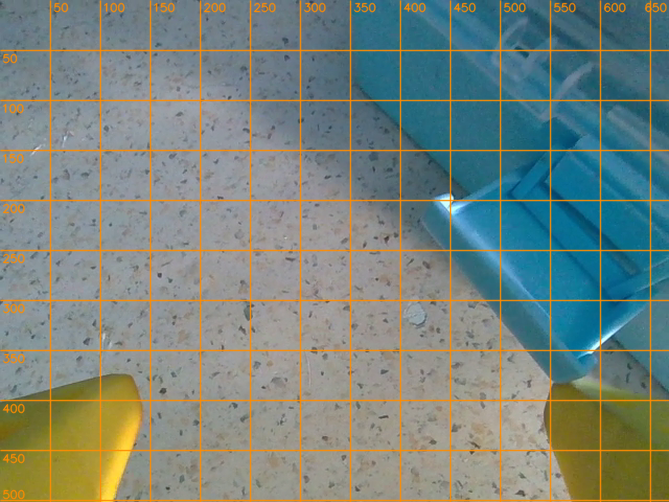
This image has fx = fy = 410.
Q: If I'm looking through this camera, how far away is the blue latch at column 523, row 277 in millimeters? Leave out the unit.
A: 97
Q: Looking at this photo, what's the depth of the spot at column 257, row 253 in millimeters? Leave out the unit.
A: 165
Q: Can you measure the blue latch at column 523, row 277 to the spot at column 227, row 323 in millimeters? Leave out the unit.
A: 106
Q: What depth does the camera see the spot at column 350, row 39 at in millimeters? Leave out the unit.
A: 204
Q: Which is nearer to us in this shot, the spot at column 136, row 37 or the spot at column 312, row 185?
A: spot at column 312, row 185
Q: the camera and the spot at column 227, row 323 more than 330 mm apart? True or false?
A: false
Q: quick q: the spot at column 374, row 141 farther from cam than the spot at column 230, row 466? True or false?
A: true
